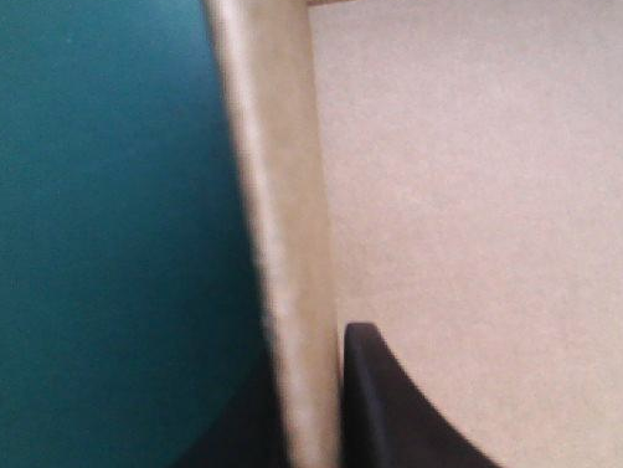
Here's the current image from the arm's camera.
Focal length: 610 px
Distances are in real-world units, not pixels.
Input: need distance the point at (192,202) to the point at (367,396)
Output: Roughly 3.4 inches.
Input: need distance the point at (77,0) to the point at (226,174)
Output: Roughly 2.2 inches.
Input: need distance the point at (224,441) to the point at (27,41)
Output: Roughly 4.7 inches.
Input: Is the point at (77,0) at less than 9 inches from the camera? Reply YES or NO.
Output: YES.
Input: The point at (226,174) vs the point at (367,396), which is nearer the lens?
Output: The point at (367,396).
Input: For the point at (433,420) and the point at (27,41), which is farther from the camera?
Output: The point at (27,41).
